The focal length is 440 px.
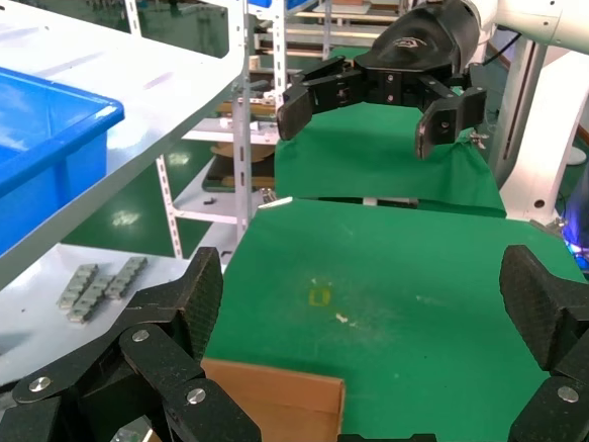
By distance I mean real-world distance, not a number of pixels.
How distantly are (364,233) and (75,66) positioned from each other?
1.737ft

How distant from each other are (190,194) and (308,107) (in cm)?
162.1

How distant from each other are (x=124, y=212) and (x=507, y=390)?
2.302 m

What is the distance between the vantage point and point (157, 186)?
107.28 inches

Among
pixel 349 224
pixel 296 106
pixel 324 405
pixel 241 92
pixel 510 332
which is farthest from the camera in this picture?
pixel 349 224

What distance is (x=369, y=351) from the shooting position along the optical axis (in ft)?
1.906

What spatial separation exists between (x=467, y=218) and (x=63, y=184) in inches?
29.11

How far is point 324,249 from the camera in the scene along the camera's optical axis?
2.555 ft

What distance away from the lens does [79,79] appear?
2.012 feet

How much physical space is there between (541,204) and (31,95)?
1969 millimetres

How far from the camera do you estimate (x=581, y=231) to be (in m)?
1.943

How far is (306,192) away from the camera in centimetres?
146.3

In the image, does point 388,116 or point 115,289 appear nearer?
point 115,289

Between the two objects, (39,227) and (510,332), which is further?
(510,332)

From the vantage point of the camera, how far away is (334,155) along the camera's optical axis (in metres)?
1.398

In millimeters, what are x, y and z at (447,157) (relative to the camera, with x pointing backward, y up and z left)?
(-1328, 196, -472)

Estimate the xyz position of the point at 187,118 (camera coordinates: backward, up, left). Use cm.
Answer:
(-52.4, 11.8, 12.3)

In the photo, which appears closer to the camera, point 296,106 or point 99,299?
point 296,106

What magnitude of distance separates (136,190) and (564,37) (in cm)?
251.0

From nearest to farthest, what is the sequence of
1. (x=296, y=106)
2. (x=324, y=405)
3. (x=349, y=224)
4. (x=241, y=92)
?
(x=296, y=106), (x=324, y=405), (x=241, y=92), (x=349, y=224)

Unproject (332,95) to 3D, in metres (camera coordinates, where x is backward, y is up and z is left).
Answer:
(-0.343, 0.097, -0.031)

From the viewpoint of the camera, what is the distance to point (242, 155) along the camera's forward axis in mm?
792

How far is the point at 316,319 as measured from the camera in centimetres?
63.3
